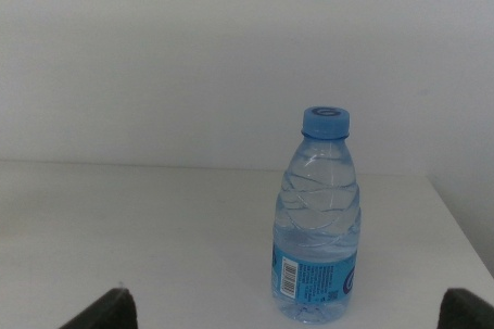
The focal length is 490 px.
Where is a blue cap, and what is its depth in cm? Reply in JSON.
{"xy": [325, 119], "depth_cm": 32.6}
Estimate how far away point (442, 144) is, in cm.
61.6
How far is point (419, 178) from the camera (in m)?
0.641
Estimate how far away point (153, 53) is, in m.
0.574
